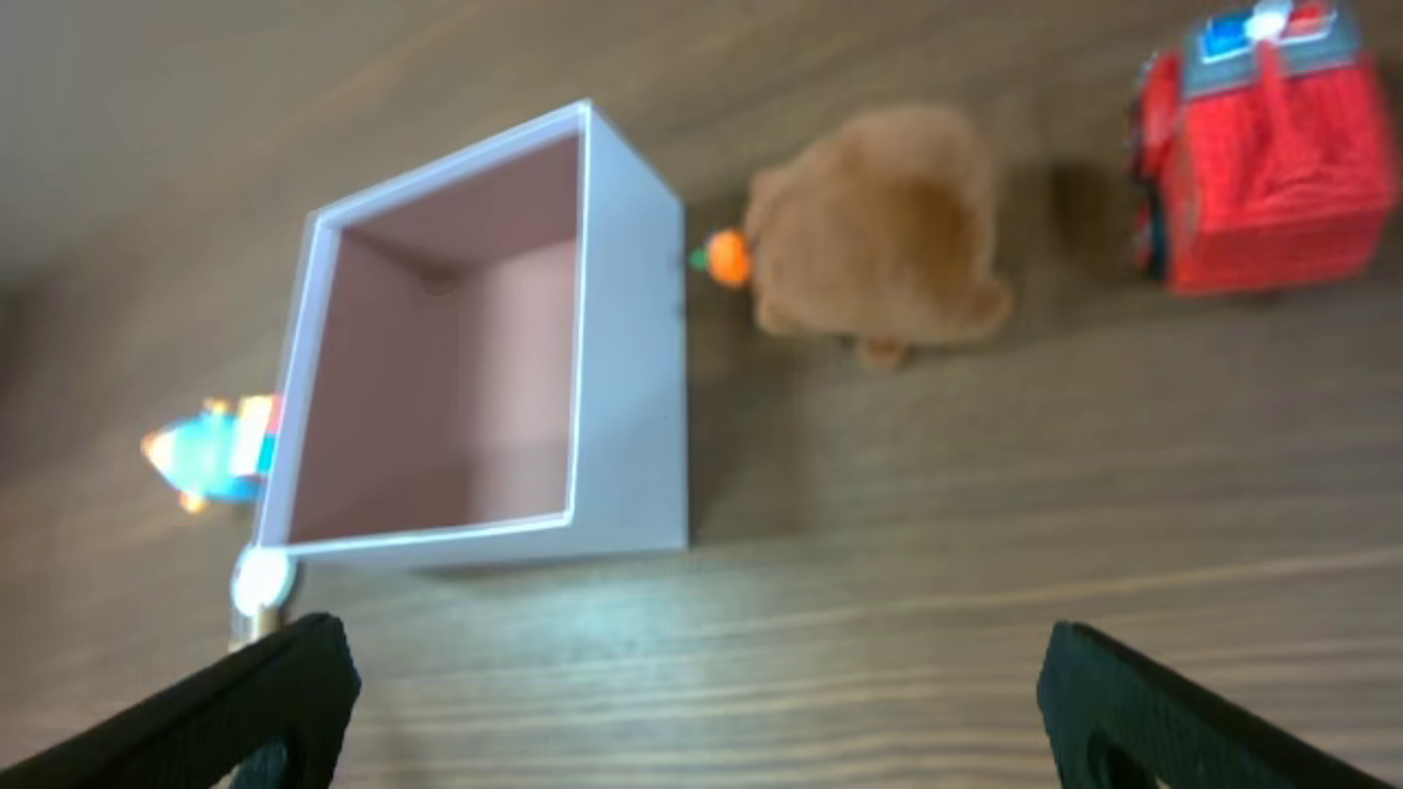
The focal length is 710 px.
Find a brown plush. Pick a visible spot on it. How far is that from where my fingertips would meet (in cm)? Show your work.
Where the fingertips would meet: pixel (693, 653), depth ≈ 9.5 cm
Brown plush: pixel (869, 218), depth ≈ 24.8 cm
Ahead = object depth − fingertip depth = 24.8 − 9.5 = 15.3 cm
Right of the fingertips ≈ 6.1 cm
Down from the fingertips ≈ -9.5 cm
Straight-line distance = √(ahead² + right² + down²) = √(15.3² + 6.1² + (-9.5)²) = 19.0 cm
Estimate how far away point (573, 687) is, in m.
0.34
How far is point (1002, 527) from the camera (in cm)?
27.4
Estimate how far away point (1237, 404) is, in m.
0.25
